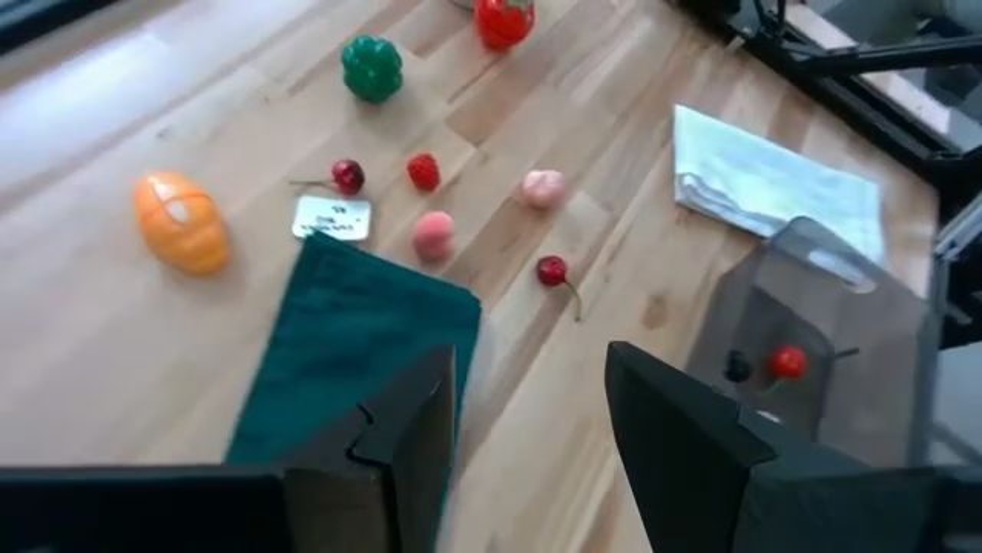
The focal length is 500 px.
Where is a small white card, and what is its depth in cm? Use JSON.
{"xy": [333, 218], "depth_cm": 34.9}
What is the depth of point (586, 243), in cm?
41.2
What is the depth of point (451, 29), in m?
0.47
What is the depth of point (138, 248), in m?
0.30
